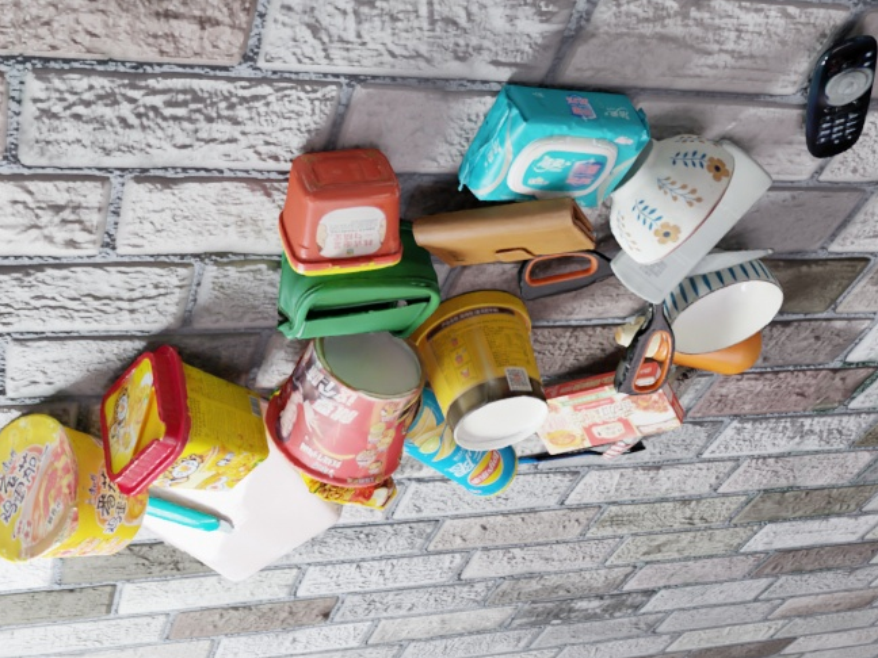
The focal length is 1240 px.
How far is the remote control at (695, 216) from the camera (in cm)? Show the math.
Edge pixels: (735, 144), (614, 274)
True size across the line of sight ≈ 15.4 cm
Size in the image = sqrt((735 - 614)^2 + (274 - 144)^2) = 178 px
Depth = focal length * true size / size in the image = 1240 * 15.4 / 178 = 107.3 cm
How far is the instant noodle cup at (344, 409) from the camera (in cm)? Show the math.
Edge pixels: (267, 410), (418, 409)
True size across the line of sight ≈ 14.0 cm
Size in the image = sqrt((418 - 267)^2 + (410 - 409)^2) = 151 px
Depth = focal length * true size / size in the image = 1240 * 14.0 / 151 = 115.0 cm
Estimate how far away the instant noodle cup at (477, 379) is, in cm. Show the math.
Edge pixels: (456, 295), (516, 444)
True size across the line of sight ≈ 15.2 cm
Size in the image = sqrt((516 - 456)^2 + (444 - 295)^2) = 161 px
Depth = focal length * true size / size in the image = 1240 * 15.2 / 161 = 117.1 cm
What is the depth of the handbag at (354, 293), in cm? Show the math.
Edge pixels: (278, 324), (437, 273)
True size across the line of sight ≈ 14.3 cm
Size in the image = sqrt((437 - 278)^2 + (324 - 273)^2) = 167 px
Depth = focal length * true size / size in the image = 1240 * 14.3 / 167 = 106.2 cm
